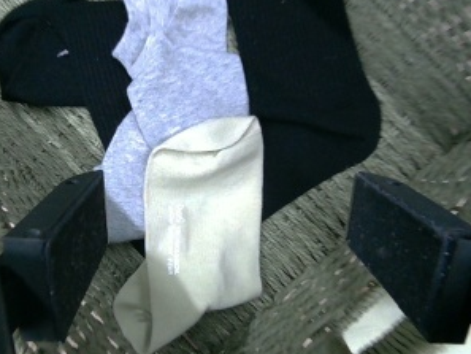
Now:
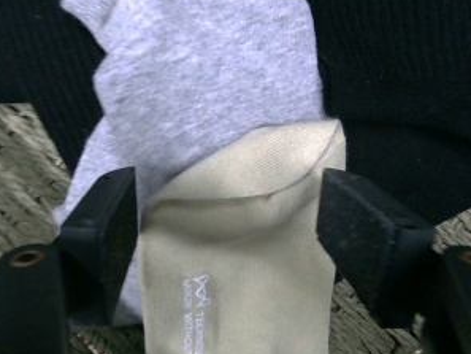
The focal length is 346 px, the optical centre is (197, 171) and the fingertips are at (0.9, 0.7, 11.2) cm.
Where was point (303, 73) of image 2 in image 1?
[238, 94]
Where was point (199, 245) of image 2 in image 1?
[178, 181]
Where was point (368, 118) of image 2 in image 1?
[273, 117]
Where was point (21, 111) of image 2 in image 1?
[77, 113]
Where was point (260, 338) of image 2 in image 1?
[214, 247]
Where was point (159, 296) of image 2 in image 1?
[154, 214]
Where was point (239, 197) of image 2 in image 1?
[199, 151]
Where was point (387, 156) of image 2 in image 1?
[287, 140]
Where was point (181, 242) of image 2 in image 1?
[168, 178]
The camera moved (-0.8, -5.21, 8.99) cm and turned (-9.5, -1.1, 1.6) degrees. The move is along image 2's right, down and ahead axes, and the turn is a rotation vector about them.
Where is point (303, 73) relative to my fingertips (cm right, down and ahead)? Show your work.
Match in image 1: (238, 94)
Lens distortion: small
Corrected for the turn = (238, 94) rotated by (9.5, 1.1, -1.6) degrees = (244, 29)
Disparity in x = 244 − 303 = -59 px
Pixels from centre = 244 − 197 = 47 px
Depth = (focal length × move right − pixels from centre × move ahead) ÷ disparity = (346 × (-0.8) − 47 × 8.99) ÷ (-59) = (-276.8 − 422.53) ÷ (-59) = -699.33 ÷ (-59) = 11.9 cm
Right of the camera = (x − centre x) × depth ÷ focal length = (303 − 197) × 11.9 ÷ 346 = 3.6 cm
Down from the camera = (y − centre y) × depth ÷ focal length = (73 − 171) × 11.9 ÷ 346 = -3.4 cm
Offset = (right, down, depth) − fingertips = (3.6, -3.4, 11.9) − (0.9, 0.7, 11.2) = (2.7, -4.1, 0.7) cm
Between the fingers? no
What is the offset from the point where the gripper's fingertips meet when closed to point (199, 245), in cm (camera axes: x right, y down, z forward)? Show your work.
Match in image 1: (178, 181)
Lens distortion: small
Corrected for the turn = (178, 181) rotated by (9.5, 1.1, -1.6) degrees = (184, 124)
Disparity in y = 124 − 245 = -121 px
Pixels from centre = 124 − 171 = -47 px
Depth = (focal length × move down − pixels from centre × move ahead) ÷ disparity = (346 × (-5.21) − (-47) × 8.99) ÷ (-121) = (-1802.66 − (-422.53)) ÷ (-121) = -1380.13 ÷ (-121) = 11.4 cm
Right of the camera = (x − centre x) × depth ÷ focal length = (199 − 197) × 11.4 ÷ 346 = 0.1 cm
Down from the camera = (y − centre y) × depth ÷ focal length = (245 − 171) × 11.4 ÷ 346 = 2.4 cm
Offset = (right, down, depth) − fingertips = (0.1, 2.4, 11.4) − (0.9, 0.7, 11.2) = (-0.8, 1.7, 0.2) cm
Between the fingers? maybe
